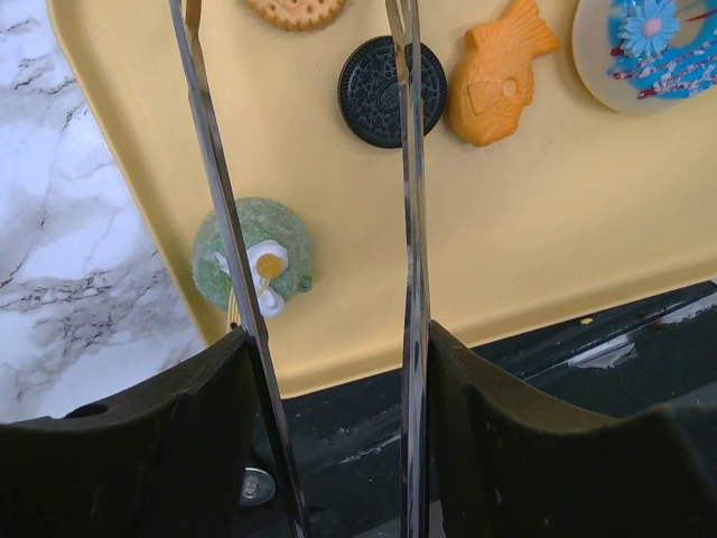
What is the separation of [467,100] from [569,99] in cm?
5.5

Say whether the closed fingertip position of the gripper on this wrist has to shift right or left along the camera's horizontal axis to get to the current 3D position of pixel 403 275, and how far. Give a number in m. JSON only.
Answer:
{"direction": "right", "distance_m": 0.028}

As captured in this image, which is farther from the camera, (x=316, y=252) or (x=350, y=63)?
(x=316, y=252)

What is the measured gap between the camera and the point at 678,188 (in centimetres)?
22.2

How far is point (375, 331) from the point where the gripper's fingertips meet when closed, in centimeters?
9.2

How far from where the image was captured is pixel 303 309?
0.232 meters

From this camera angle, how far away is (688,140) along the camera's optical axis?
21.3 centimetres

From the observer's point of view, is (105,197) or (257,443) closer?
(105,197)

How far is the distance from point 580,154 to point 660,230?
6.4 cm

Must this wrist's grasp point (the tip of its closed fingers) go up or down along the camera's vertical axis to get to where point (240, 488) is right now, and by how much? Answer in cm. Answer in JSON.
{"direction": "down", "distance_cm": 3.8}

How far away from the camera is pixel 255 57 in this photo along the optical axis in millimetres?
187

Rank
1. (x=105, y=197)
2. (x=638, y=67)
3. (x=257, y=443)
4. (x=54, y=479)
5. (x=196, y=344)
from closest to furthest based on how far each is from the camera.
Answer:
(x=54, y=479) → (x=638, y=67) → (x=105, y=197) → (x=196, y=344) → (x=257, y=443)

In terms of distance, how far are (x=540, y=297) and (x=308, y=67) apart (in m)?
0.166

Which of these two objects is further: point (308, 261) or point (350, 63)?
point (308, 261)

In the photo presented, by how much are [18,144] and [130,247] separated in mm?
64

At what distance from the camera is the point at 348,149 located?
204 millimetres

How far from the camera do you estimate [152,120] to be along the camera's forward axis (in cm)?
19.3

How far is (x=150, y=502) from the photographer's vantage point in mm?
68

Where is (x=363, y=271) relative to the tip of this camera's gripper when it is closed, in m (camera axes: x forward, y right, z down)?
(0.078, 0.007, -0.020)

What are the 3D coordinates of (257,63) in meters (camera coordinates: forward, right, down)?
(0.187, -0.045, -0.091)

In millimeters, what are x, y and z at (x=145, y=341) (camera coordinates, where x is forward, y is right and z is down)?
(235, -117, 36)

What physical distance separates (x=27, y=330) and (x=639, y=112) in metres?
0.316

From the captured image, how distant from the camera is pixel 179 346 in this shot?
0.780 feet

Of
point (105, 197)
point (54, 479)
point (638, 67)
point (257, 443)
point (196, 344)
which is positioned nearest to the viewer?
point (54, 479)

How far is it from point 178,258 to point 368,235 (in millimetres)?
92

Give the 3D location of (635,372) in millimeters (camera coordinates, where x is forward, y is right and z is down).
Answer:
(262, 165, 59)

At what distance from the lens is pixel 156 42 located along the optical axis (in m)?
0.182
